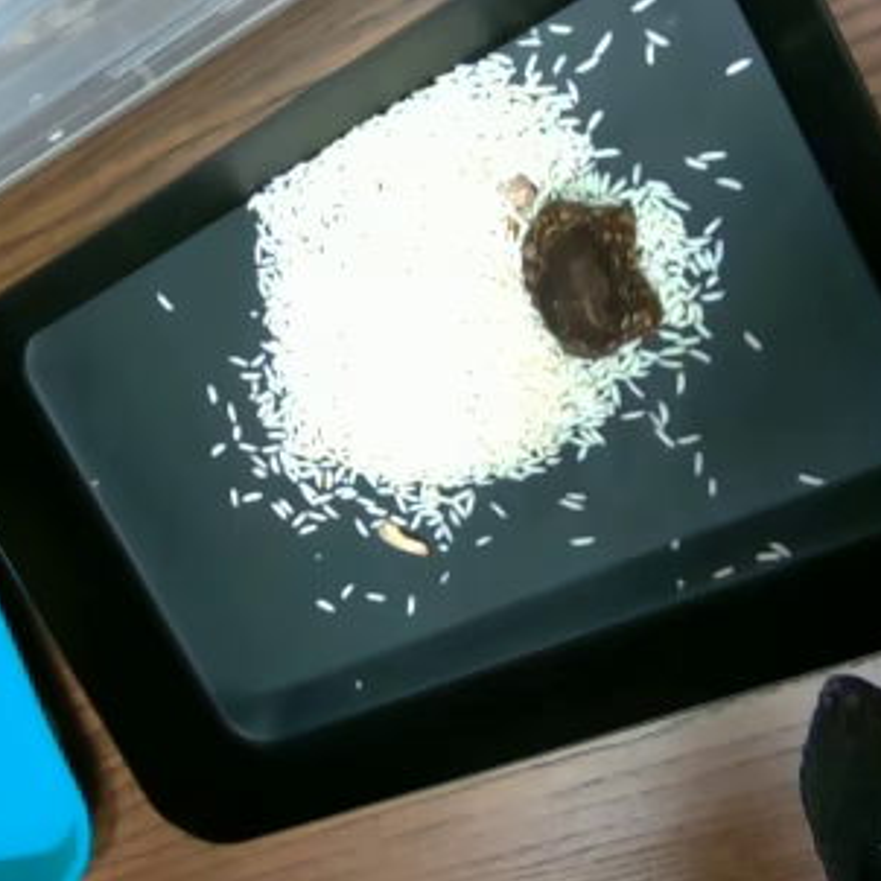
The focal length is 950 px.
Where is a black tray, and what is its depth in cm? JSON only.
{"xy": [287, 713], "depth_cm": 33.1}
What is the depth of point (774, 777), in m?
0.283
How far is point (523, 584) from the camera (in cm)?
29.3
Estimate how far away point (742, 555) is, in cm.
27.2
